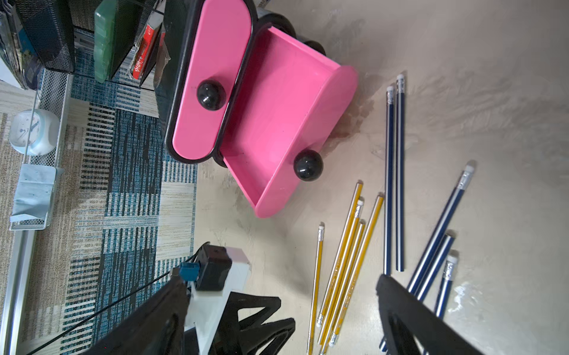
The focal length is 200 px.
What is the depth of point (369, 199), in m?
0.236
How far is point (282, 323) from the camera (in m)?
0.227
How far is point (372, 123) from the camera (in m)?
0.239
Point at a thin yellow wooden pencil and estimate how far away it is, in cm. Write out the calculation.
Pixel: (360, 184)
Edge pixels: (318, 326), (361, 180)
Apparent size = √((361 - 318)² + (326 - 180)²) = 152 px
Physical size ≈ 19.6 cm
Depth = focal length · physical size / apparent size = 200 · 19.6 / 152 = 25.8 cm
